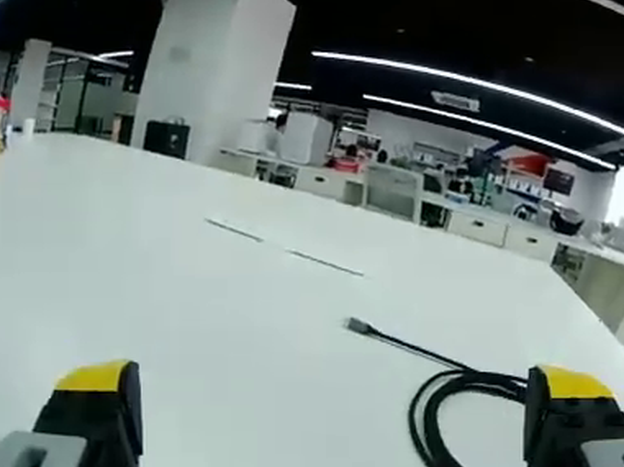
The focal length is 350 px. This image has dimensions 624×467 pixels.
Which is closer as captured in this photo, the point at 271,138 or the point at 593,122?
the point at 271,138

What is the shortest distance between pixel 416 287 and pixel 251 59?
340.2 centimetres

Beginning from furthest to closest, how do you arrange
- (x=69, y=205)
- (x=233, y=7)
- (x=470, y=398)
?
(x=233, y=7) > (x=69, y=205) > (x=470, y=398)

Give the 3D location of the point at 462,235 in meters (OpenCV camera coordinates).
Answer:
(1.019, 0.017, 2.189)

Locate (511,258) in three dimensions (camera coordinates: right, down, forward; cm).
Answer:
(52.9, 7.0, 80.9)

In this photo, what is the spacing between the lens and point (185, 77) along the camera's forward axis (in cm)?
295.3

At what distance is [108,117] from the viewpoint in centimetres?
523.7

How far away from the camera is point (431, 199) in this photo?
2270mm

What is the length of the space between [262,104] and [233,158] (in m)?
0.840

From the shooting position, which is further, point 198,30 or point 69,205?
point 198,30

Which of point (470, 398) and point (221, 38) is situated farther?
point (221, 38)

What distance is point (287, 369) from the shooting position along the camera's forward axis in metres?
0.245

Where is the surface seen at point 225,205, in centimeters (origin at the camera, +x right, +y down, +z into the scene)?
(-18.6, -5.8, 72.2)

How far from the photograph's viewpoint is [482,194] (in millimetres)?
5133

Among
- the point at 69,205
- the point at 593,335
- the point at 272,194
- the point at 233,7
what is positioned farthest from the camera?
the point at 233,7

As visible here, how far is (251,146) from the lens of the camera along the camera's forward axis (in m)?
2.915

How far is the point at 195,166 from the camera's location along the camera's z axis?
1.196 m

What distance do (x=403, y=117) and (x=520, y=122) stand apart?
77.85 inches

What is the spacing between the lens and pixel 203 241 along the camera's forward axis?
1.569 feet

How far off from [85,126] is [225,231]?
21.394 ft

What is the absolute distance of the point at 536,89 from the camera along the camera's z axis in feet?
12.676

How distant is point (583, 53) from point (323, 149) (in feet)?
10.160

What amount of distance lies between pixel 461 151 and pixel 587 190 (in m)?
2.468
